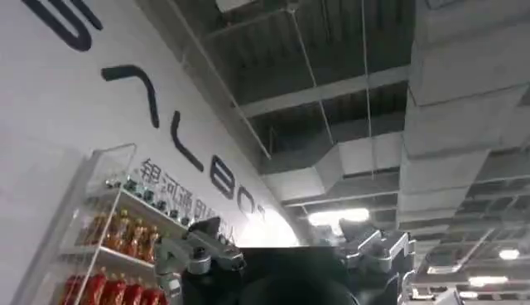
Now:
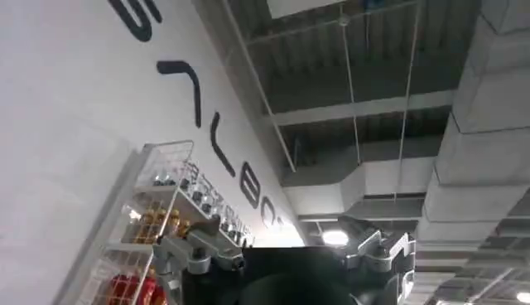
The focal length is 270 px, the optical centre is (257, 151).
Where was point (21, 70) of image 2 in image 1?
out of view
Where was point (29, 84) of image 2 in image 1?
out of view
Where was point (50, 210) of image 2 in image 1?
out of view
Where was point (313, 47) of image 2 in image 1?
[275, 35]
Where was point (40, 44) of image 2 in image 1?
out of view
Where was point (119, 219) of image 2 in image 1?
[71, 224]
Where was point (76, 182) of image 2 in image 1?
[17, 191]
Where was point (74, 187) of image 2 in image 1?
[14, 196]
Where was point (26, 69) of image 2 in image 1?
out of view
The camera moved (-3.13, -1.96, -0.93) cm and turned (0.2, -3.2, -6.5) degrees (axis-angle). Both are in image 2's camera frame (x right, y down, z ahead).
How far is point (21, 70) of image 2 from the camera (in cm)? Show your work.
In image 1: out of view, so can't triangulate
Depth: about 24.3 cm
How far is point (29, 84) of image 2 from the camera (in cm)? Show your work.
In image 1: out of view, so can't triangulate
Depth: about 24.9 cm
